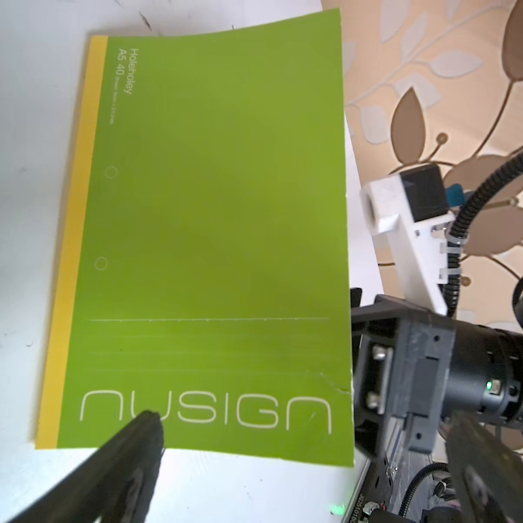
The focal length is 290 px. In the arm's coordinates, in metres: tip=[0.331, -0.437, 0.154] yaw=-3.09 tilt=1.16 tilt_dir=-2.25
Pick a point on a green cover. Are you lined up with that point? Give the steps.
Green cover: at (212, 320)
Going straight down, the gripper lands at: (189, 407)
Offset right in the picture ~ 0.003 m
Offset up in the picture ~ 0.035 m
Picture right, in the arm's axes = (cos(yaw), sin(yaw)) = (cos(-3.09), sin(-3.09)) = (-0.999, -0.052)
Picture up, in the arm's axes = (-sin(yaw), cos(yaw)) = (0.052, -0.999)
Move = offset right * picture right + offset up * picture up = 0.003 * (-0.999, -0.052) + 0.035 * (0.052, -0.999) = (-0.001, -0.035) m
New position = tip + move = (0.331, -0.437) + (-0.001, -0.035) = (0.330, -0.472) m
Length of the move = sqrt((-0.001)**2 + (-0.035)**2) = 0.035 m
Lined up (within 0.02 m)? 0.035 >= 0.02, so no
